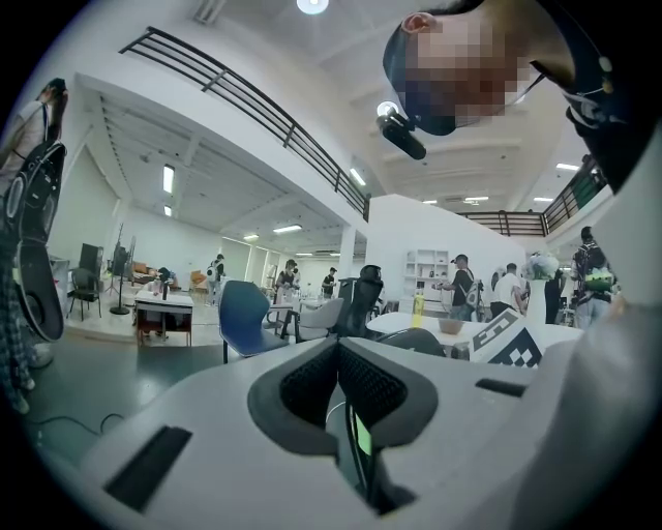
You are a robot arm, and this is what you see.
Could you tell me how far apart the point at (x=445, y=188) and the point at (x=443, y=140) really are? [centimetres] Roughly 261 cm
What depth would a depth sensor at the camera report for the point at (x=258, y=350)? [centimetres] Roughly 79 cm
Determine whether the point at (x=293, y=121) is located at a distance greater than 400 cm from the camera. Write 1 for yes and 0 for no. 0
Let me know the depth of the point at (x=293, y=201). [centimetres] Roughly 291 cm
